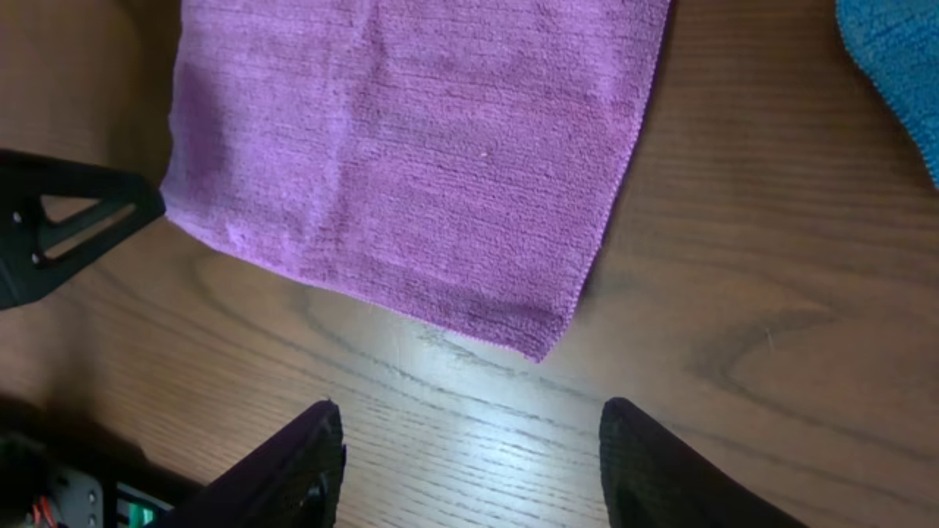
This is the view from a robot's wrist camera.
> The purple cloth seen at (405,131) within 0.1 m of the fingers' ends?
No
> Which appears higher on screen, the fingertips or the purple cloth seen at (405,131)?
In the photo, the purple cloth seen at (405,131) appears higher than the fingertips.
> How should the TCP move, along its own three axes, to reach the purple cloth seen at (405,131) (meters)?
It's 0.033 m to the left, 0.029 m up and 0.191 m forward in the gripper's frame.
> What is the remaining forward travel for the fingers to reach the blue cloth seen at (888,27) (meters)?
Roughly 0.123 m.
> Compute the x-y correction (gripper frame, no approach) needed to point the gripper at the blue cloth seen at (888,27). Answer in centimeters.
The sideways and vertical offset from the gripper's axis to the blue cloth seen at (888,27) is 15.5 cm to the right and 7.8 cm up.
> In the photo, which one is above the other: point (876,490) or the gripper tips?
The gripper tips appear above point (876,490) in the photo.
